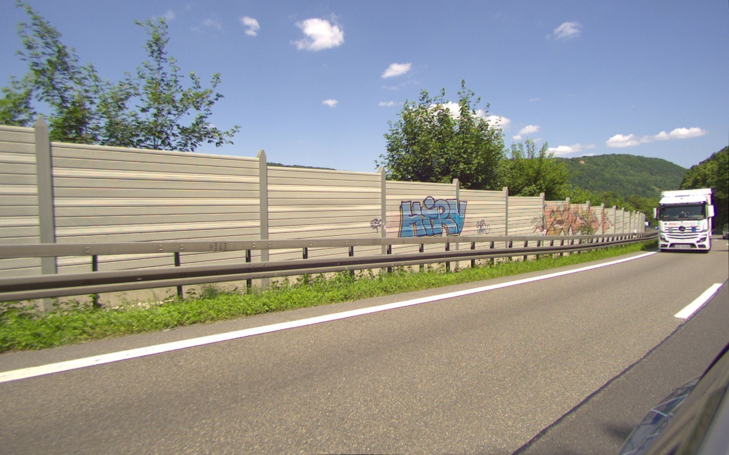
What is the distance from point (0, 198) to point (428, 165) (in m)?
13.9

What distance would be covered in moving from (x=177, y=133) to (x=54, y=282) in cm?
631

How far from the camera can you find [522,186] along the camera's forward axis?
24.1m

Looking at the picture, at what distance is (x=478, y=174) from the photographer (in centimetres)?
1965

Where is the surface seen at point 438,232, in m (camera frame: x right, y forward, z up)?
(2.82, 13.51, -0.31)

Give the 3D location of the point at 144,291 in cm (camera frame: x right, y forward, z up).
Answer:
(-422, 740, -130)

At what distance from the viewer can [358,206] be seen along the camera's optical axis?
11.0 metres

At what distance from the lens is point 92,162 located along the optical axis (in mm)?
6839

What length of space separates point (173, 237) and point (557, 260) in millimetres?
14037

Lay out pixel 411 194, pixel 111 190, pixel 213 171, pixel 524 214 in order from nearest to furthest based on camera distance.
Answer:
1. pixel 111 190
2. pixel 213 171
3. pixel 411 194
4. pixel 524 214

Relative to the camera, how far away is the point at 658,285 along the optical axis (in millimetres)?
9767

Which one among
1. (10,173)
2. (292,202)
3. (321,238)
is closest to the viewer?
(10,173)

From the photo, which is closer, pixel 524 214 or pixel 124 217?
pixel 124 217

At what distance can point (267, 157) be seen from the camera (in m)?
9.03

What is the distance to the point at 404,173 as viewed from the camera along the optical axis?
56.3 ft

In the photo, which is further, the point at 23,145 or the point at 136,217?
the point at 136,217

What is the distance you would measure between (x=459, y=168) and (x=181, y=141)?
11517mm

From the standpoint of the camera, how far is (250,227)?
8854 millimetres

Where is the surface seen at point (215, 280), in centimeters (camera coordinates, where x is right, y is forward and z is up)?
(-257, 672, -98)

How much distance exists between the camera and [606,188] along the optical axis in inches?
1460

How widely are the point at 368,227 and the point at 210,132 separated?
5.05m

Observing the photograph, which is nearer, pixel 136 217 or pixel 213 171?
pixel 136 217

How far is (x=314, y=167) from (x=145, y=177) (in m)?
3.94
